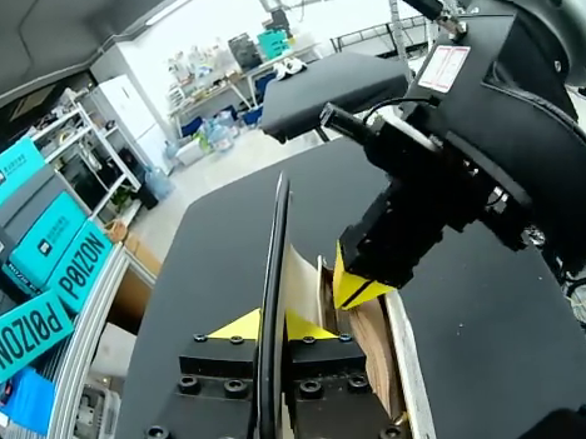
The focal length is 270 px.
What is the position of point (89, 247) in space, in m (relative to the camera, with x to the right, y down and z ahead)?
(-0.751, 0.104, 0.769)

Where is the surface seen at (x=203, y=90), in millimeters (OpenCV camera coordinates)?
(-1604, -2377, 4258)

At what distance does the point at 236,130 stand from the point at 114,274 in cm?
354.3

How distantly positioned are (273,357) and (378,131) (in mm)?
90

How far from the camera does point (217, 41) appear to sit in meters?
3.963

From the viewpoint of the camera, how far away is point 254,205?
61.0cm

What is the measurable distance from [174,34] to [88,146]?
2.793 metres

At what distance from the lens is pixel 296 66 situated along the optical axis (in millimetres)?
1784

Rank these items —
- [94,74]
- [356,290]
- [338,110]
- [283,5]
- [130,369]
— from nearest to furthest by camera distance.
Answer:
[338,110] → [356,290] → [130,369] → [283,5] → [94,74]

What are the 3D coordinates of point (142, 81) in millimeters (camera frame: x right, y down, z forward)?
(-2685, -2522, 3766)

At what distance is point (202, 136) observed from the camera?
385.3 centimetres

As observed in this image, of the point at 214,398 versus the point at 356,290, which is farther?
the point at 356,290

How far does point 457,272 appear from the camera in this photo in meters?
0.291

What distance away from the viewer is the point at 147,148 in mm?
3617

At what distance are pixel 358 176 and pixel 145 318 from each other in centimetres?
53.5

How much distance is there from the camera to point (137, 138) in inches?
134.63

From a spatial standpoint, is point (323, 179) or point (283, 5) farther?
point (283, 5)

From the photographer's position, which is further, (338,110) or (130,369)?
(130,369)

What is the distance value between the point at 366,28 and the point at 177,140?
4.012m

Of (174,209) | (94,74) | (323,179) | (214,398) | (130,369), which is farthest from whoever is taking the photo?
(94,74)

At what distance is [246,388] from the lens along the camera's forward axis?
6.4 centimetres

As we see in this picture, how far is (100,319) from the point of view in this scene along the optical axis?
66.0 cm

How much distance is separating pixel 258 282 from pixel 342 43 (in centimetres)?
491.1
